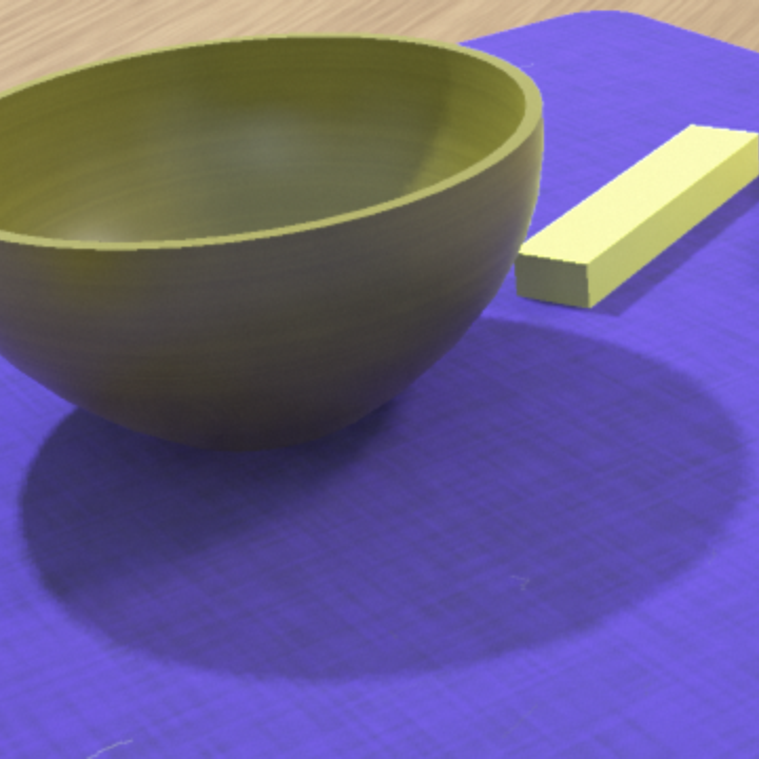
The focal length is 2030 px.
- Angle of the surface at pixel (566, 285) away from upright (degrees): 0°
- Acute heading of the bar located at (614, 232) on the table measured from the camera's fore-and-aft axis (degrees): 38°
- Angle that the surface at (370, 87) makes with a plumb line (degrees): 9°
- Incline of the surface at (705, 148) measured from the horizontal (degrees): 0°
